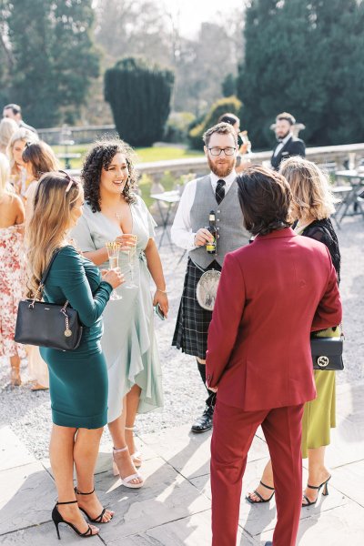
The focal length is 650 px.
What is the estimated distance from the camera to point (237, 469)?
254cm

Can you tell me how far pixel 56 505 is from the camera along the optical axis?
3.06m

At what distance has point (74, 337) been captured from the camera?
2.73 metres

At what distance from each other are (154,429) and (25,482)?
939 millimetres

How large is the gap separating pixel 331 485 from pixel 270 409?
4.05ft

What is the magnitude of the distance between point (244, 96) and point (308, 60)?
2804mm

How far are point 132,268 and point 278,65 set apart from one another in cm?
2390

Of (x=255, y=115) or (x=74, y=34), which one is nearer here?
(x=255, y=115)

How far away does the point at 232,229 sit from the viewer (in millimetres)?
3766

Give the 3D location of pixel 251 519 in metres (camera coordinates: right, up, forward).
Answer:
(0.34, -1.21, 3.20)

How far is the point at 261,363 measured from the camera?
2.42 m

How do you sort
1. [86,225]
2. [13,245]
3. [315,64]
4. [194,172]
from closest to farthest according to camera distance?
[86,225] → [13,245] → [194,172] → [315,64]

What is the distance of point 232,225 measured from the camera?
12.4 feet

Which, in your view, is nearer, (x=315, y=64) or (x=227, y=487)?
(x=227, y=487)

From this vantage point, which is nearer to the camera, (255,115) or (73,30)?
(255,115)

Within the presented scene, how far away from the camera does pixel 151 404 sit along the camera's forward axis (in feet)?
12.2

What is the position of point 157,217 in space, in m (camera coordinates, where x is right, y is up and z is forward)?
(-0.40, 0.90, 10.70)

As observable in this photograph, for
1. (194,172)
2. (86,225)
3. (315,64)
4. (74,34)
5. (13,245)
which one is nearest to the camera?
(86,225)

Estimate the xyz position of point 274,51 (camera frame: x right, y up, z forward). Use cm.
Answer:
(359, 861, 2531)

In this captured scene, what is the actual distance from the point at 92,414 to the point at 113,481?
818mm

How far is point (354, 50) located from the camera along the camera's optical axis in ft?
81.7

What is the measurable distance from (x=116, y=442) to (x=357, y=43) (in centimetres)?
2426

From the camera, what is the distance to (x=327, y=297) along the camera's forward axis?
2.68 m
